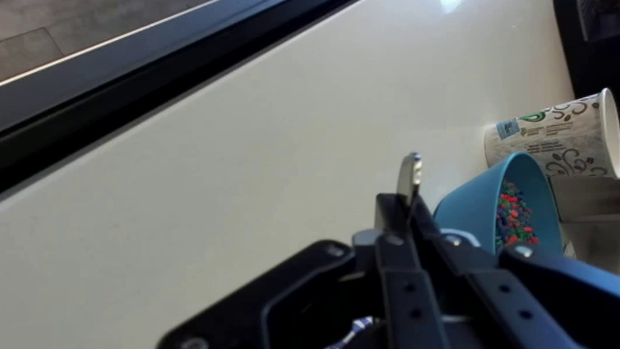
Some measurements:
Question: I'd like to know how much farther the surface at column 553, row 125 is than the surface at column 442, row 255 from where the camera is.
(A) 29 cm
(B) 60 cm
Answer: A

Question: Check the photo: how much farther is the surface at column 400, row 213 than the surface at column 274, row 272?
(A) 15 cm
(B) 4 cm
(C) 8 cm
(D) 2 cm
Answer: B

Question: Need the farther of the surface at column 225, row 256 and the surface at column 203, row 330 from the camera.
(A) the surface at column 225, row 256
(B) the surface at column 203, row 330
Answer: A

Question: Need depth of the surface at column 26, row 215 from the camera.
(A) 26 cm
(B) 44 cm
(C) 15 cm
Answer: C

